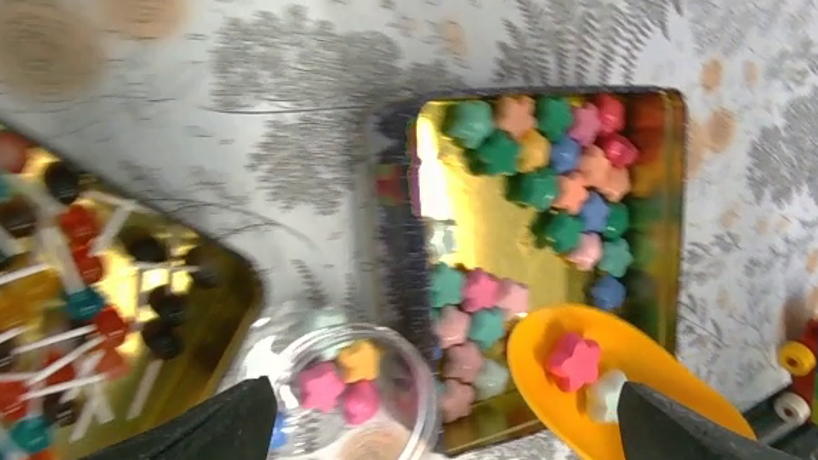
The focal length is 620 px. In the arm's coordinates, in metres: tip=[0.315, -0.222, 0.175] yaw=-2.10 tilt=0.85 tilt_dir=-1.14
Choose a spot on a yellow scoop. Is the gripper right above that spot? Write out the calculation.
Yellow scoop: at (635, 355)
Spot straight below the gripper: (253, 295)
Offset right in the picture ≈ 0.110 m
Offset up in the picture ≈ -0.014 m
Picture right, in the arm's axes = (cos(yaw), sin(yaw)) = (cos(-2.10), sin(-2.10)) = (-0.505, -0.863)
Picture up, in the arm's axes = (-sin(yaw), cos(yaw)) = (0.863, -0.505)
Move = offset right × picture right + offset up × picture up = 0.110 × (-0.505, -0.863) + (-0.014) × (0.863, -0.505) = (-0.068, -0.088) m
Target = tip + move = (0.315, -0.222) + (-0.068, -0.088) = (0.247, -0.310) m
Distance to move = √((-0.068)² + (-0.088)²) = 0.111 m
Lined up (within 0.02 m)? 0.111 ≥ 0.02, so no
